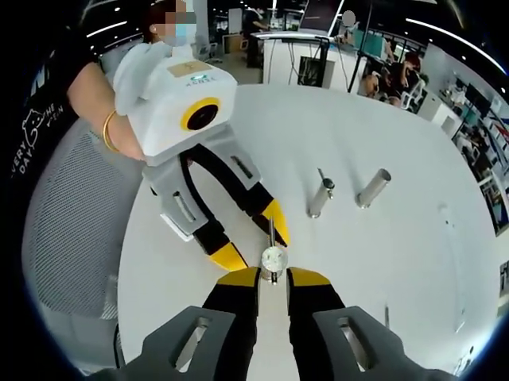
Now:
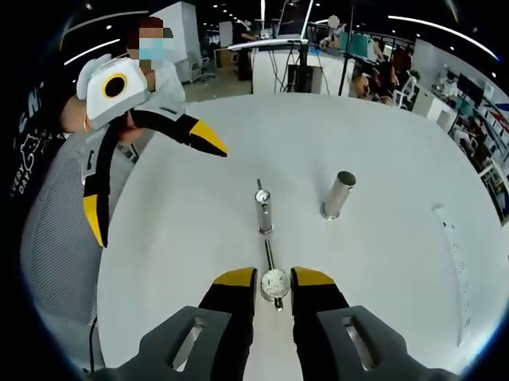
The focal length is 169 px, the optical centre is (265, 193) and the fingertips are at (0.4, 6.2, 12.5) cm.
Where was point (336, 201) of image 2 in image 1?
[373, 192]
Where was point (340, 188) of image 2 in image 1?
[378, 182]
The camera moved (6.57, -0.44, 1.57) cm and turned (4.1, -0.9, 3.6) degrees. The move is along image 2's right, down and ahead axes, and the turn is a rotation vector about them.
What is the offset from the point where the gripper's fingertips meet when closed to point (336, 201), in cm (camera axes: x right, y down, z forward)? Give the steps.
Same point in image 1: (373, 192)
Lens distortion: too large to triangulate
Depth by eye ~ 16.7 cm
Right of the camera ~ 7.5 cm
Down from the camera ~ 0.8 cm
Offset = (right, down, depth) - fingertips = (7.5, 0.8, 16.7) - (0.4, 6.2, 12.5) = (7.1, -5.4, 4.2) cm
Between the fingers? no
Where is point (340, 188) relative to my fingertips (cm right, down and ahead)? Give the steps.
Same point in image 1: (378, 182)
Lens distortion: too large to triangulate
Depth by eye ~ 15.3 cm
Right of the camera ~ 7.2 cm
Down from the camera ~ -0.5 cm
Offset = (right, down, depth) - fingertips = (7.2, -0.5, 15.3) - (0.4, 6.2, 12.5) = (6.8, -6.7, 2.8) cm
Between the fingers? no
